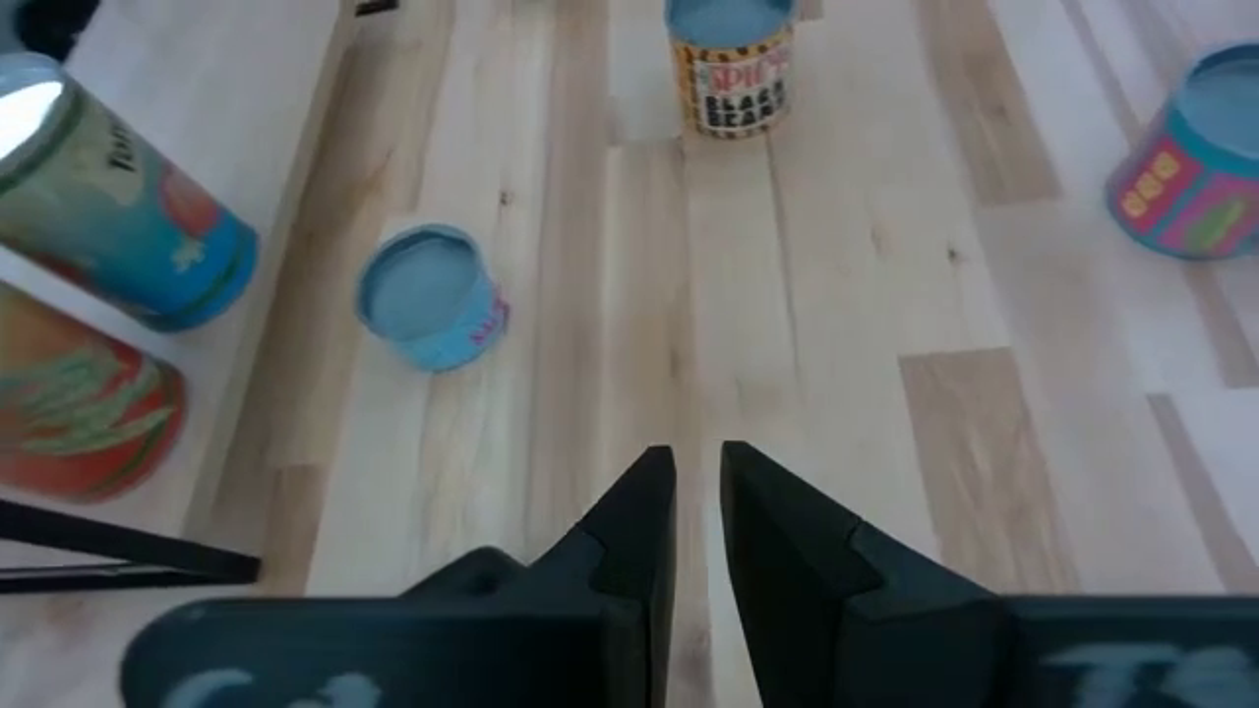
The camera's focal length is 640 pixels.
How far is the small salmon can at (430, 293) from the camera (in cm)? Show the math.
Physical span: about 7.3 cm
Edges: (383, 246), (486, 349)
Apparent span = sqrt((486 - 383)^2 + (349 - 246)^2) = 146 px
Distance = focal length * physical span / apparent span = 640 * 7.3 / 146 = 32.0 cm
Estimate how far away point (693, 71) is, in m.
0.322
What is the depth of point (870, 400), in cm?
27.4
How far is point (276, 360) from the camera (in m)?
0.337
